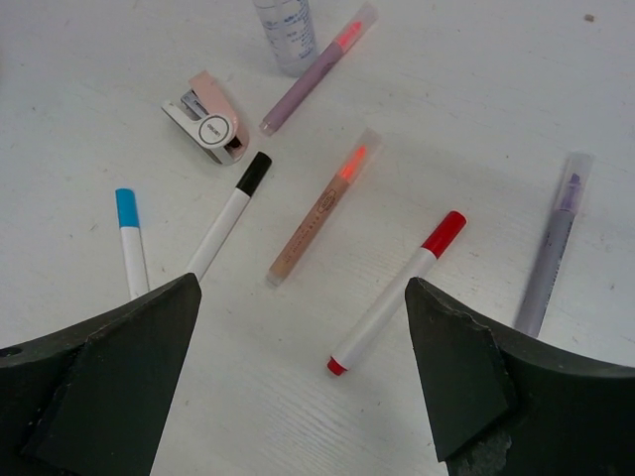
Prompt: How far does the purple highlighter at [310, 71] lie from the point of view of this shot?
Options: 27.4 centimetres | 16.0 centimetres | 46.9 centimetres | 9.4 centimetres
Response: 27.4 centimetres

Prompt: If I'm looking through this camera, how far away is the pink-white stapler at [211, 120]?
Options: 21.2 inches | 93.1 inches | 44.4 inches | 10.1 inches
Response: 10.1 inches

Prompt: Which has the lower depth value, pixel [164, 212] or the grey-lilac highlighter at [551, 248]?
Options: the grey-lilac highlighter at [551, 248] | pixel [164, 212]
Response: the grey-lilac highlighter at [551, 248]

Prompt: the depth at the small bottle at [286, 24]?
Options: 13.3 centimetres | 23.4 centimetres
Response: 23.4 centimetres

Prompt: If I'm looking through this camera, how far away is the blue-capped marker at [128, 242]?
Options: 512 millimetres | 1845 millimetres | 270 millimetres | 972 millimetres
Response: 270 millimetres

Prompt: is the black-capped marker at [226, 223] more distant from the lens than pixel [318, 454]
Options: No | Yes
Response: Yes

